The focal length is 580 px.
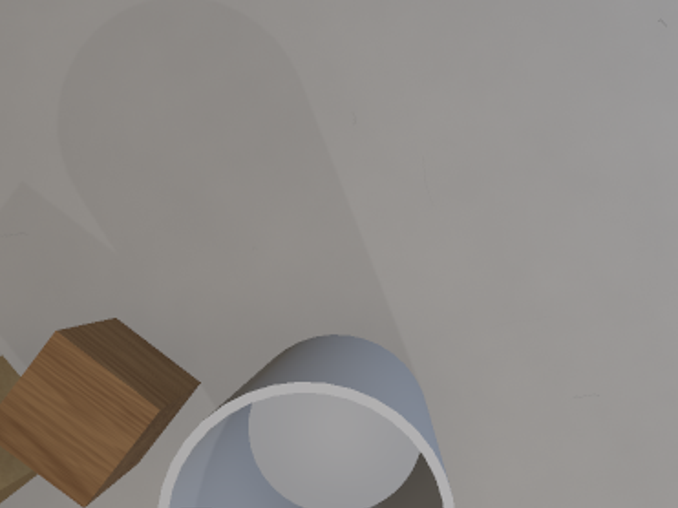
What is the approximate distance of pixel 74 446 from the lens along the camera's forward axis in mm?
218

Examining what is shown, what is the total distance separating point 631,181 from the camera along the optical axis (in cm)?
24.8

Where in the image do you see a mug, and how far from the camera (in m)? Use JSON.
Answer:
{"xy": [322, 472], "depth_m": 0.254}

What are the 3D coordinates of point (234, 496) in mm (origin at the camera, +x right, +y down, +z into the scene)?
(-40, 93, 220)

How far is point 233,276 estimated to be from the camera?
10.31 inches

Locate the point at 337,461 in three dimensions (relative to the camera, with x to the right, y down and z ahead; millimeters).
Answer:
(-1, 93, 253)

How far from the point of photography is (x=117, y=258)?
0.873ft

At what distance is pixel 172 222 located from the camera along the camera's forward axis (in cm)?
26.4

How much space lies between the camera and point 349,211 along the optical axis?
258 millimetres

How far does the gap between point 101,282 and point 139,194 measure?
4.3 cm

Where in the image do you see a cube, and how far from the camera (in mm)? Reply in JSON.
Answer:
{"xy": [90, 406], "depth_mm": 217}

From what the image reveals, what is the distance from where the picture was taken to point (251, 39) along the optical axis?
0.262 metres

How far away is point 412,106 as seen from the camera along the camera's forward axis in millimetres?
256
